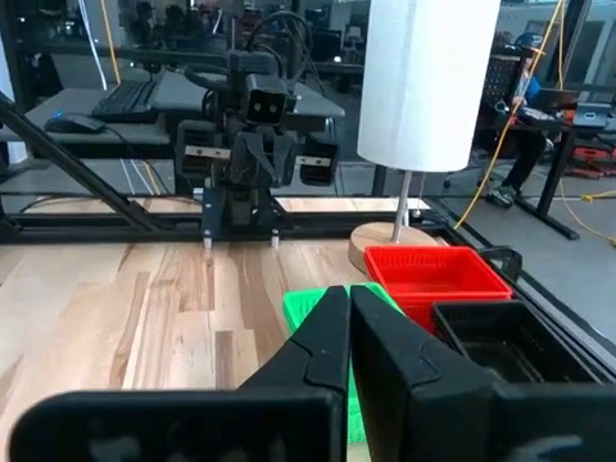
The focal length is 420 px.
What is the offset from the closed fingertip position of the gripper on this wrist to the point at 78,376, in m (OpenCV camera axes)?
(-0.236, 0.124, 0.295)

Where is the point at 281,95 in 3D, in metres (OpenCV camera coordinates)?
(-0.030, -0.155, 0.472)

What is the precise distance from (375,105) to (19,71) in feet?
11.700

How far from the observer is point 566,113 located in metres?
2.740

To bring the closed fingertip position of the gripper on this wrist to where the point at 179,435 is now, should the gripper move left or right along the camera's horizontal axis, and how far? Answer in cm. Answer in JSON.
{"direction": "left", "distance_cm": 2.2}

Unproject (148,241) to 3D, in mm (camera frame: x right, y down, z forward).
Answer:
(-252, 17, 652)

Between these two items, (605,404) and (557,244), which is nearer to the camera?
(605,404)

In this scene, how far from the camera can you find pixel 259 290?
562 millimetres

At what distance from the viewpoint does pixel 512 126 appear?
8.455 ft

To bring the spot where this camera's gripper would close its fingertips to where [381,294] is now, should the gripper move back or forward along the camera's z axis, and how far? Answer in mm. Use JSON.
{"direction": "forward", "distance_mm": 350}

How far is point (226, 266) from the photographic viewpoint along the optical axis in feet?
2.006

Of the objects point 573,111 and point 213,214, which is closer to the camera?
point 213,214

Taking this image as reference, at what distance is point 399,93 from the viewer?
20.08 inches

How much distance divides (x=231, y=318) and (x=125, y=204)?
273 mm

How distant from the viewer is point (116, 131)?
39.22 inches

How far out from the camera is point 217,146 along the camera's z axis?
467 millimetres

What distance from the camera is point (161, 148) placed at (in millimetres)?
994

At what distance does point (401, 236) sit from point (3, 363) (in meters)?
0.543

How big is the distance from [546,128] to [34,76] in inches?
145.80

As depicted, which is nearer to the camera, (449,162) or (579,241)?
(449,162)

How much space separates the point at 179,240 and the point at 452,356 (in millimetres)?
638

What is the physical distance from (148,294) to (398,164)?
1.194 ft

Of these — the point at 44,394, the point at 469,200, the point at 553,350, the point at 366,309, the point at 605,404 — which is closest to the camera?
the point at 605,404

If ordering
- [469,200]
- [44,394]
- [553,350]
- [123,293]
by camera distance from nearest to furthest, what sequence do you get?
[44,394], [553,350], [123,293], [469,200]

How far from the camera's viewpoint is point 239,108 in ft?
1.637

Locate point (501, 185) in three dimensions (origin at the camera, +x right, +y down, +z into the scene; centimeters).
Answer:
(164.2, -38.8, 350.1)

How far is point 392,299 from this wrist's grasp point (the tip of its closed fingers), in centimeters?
35.1
